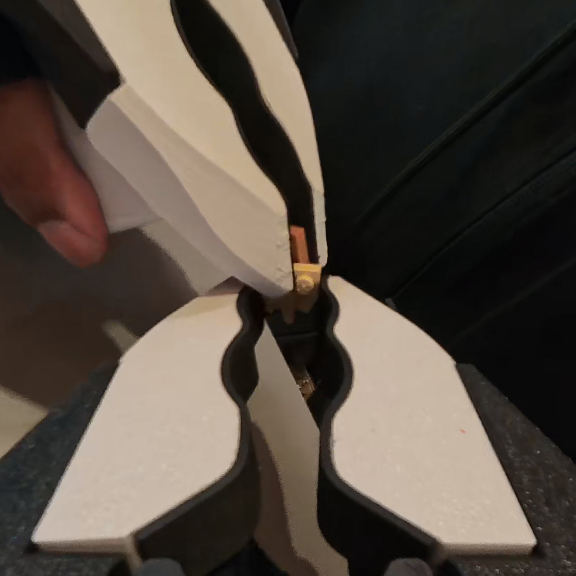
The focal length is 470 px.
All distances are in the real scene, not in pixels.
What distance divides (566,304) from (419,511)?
5.63 inches

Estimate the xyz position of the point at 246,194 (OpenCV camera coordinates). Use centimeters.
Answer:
(-0.9, -1.9, 10.2)

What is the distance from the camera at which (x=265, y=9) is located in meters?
0.134

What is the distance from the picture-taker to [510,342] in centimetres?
18.9

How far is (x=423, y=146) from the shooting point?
0.213 m

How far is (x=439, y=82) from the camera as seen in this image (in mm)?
213

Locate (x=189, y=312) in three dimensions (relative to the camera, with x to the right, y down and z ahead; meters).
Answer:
(-0.022, 0.007, 0.108)

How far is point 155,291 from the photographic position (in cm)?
21.4

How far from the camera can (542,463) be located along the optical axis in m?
0.071

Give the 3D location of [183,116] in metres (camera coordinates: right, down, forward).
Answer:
(-0.020, -0.033, 0.095)

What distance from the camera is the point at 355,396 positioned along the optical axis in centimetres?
8.4

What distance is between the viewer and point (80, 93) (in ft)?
0.290

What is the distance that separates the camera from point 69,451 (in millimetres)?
73
